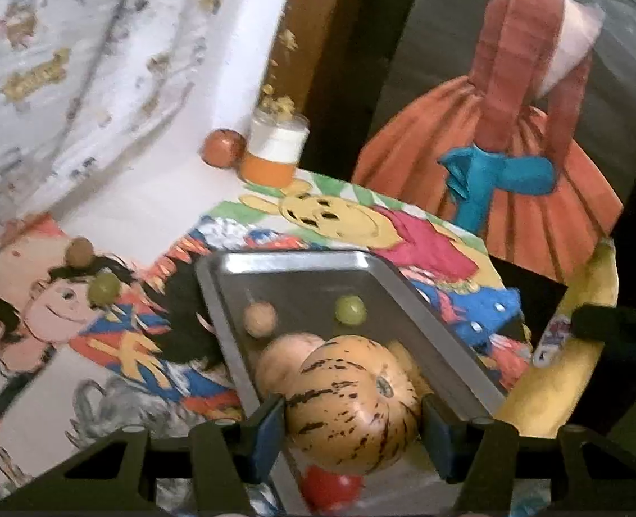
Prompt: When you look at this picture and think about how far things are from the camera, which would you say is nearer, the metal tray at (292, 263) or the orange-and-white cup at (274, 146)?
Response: metal tray

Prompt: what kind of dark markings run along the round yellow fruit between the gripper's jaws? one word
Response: stripes

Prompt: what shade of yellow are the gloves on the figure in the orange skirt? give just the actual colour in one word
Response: blue

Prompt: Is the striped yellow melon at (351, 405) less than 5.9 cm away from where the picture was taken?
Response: No

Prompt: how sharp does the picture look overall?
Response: a bit soft and grainy

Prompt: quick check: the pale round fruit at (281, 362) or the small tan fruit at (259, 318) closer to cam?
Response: pale round fruit

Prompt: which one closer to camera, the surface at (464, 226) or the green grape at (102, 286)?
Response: green grape at (102, 286)

